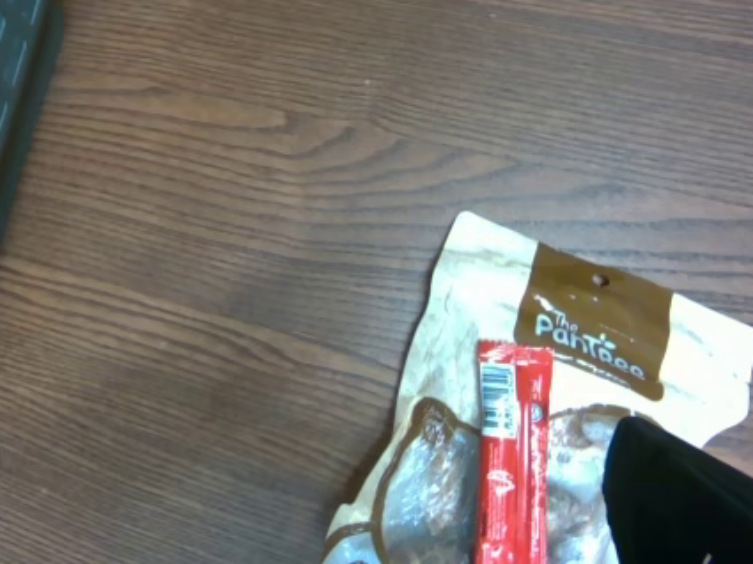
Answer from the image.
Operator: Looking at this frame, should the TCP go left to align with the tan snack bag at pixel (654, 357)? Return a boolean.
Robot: false
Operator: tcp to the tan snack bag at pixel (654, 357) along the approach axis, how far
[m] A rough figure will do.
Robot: roughly 0.15 m
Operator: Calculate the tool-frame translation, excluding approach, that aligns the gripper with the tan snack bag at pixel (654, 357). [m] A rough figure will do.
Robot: 0.17 m to the right and 0.09 m down
